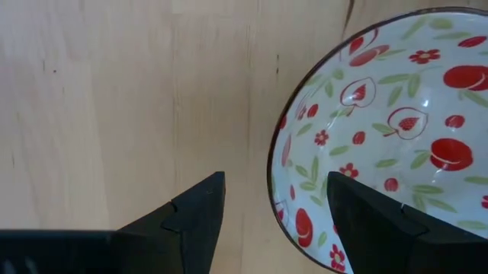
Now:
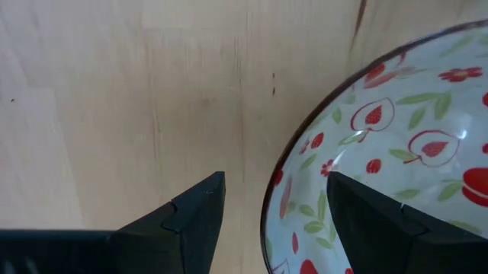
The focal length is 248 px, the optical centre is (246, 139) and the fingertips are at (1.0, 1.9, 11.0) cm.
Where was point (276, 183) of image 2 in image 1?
[278, 139]
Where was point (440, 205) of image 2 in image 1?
[412, 172]
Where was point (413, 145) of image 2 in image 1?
[391, 120]
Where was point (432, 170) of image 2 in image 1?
[407, 142]
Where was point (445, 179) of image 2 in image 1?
[417, 149]
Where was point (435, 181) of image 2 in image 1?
[409, 152]
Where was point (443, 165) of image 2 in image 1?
[415, 138]
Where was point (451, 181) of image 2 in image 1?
[422, 151]
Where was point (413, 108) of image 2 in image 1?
[391, 87]
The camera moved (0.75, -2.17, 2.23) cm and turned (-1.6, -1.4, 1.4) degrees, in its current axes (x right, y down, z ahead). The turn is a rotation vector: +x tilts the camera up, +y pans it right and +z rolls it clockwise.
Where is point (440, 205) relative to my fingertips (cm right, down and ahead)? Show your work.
In image 1: (412, 172)
Lens distortion: small
Corrected for the turn = (412, 172) rotated by (1.6, 1.4, -1.4) degrees = (421, 161)
Disparity in y = 161 − 205 = -44 px
Pixels from centre = 161 − 139 = 22 px
Depth = (focal length × move down − pixels from centre × move ahead) / disparity = (248 × (-2.17) − 22 × 2.23) / (-44) = (-538.16 − 49.06) / (-44) = -587.22 / (-44) = 13.3 cm
Right of the camera ≈ 10.6 cm
Down from the camera ≈ 3.6 cm
From the fingertips = (right, down, depth) − fingertips = (10.6, 3.6, 13.3) − (1.0, 1.9, 11.0) = (9.6, 1.7, 2.3) cm
Between the fingers? no
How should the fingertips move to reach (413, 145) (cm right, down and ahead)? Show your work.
In image 1: (391, 120)
Lens distortion: small
Corrected for the turn = (391, 120) rotated by (1.6, 1.4, -1.4) degrees = (399, 109)
Disparity in y = 109 − 145 = -36 px
Pixels from centre = 109 − 139 = -30 px
Depth = (focal length × move down − pixels from centre × move ahead) / disparity = (248 × (-2.17) − (-30) × 2.23) / (-36) = (-538.16 − (-66.9)) / (-36) = -471.26 / (-36) = 13.1 cm
Right of the camera ≈ 9.0 cm
Down from the camera ≈ 0.3 cm
From the fingertips = (right, down, depth) − fingertips = (9.0, 0.3, 13.1) − (1.0, 1.9, 11.0) = (8.0, -1.6, 2.1) cm
Between the fingers? no
